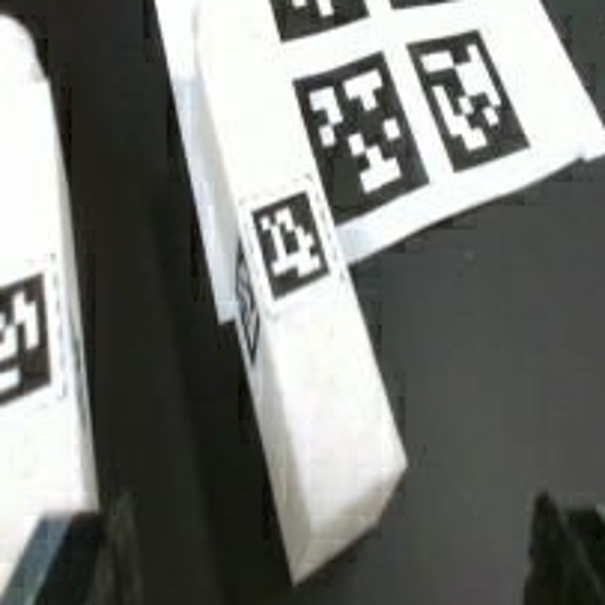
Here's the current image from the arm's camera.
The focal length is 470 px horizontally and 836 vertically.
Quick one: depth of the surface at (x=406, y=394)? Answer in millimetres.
about 173 mm
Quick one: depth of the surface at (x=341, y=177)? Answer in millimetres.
about 200 mm
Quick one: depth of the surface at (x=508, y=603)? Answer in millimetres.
about 156 mm
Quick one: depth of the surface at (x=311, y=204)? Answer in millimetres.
about 155 mm
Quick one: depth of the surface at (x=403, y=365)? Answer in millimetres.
about 177 mm
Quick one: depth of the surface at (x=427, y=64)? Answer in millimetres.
about 231 mm
